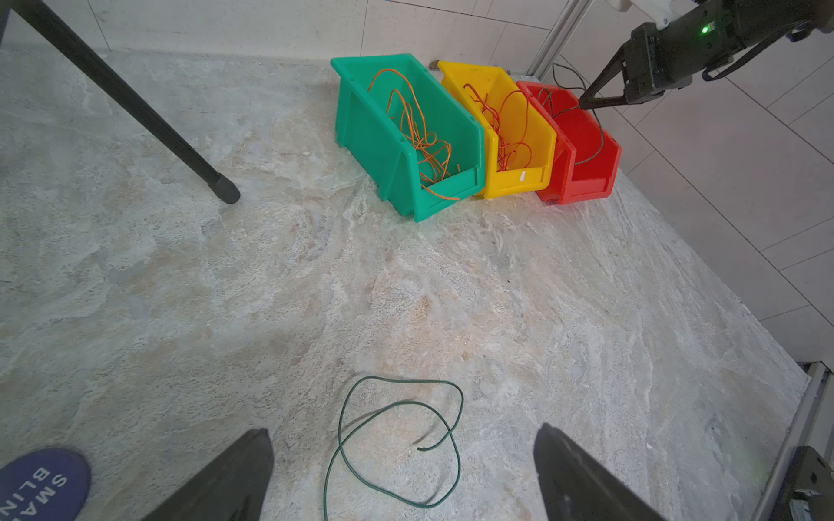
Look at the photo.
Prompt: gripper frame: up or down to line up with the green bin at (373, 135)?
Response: Up.

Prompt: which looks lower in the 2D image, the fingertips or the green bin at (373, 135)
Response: The fingertips.

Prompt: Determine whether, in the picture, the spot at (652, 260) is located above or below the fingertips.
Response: Above.

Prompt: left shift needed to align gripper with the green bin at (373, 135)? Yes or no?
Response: Yes.

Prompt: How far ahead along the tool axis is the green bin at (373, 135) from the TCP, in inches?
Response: 11 in.

